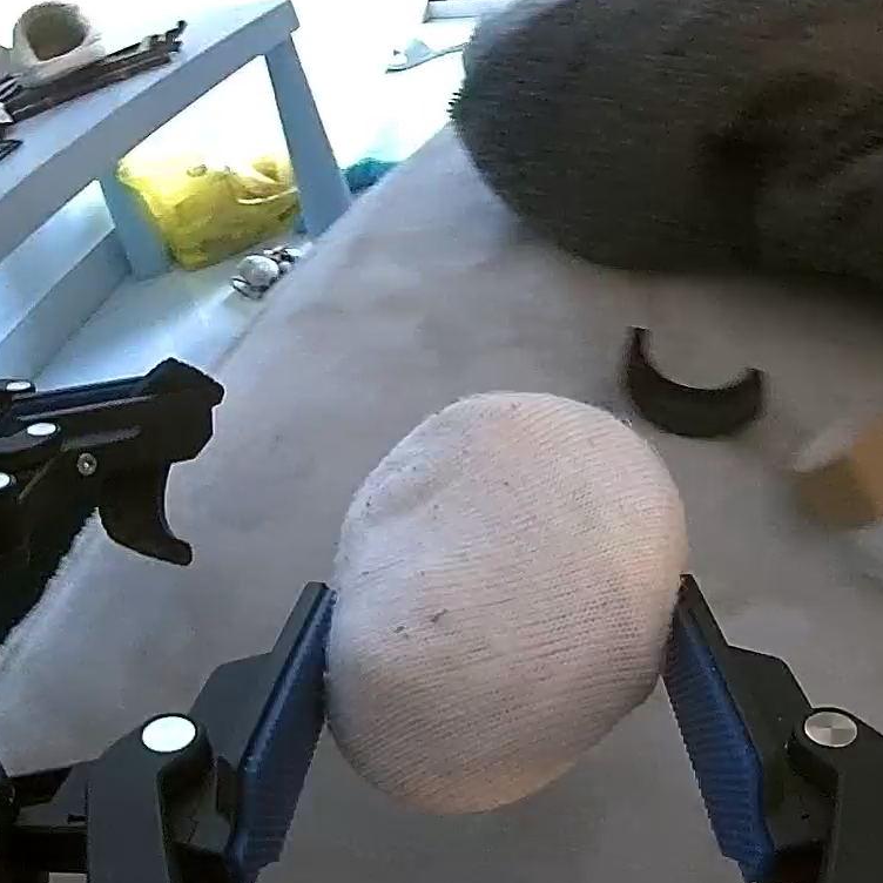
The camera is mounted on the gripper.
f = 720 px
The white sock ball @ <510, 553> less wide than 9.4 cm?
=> Yes
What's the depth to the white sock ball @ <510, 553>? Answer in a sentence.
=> From the viewpoint of this photo, the white sock ball @ <510, 553> is 10.2 cm away.
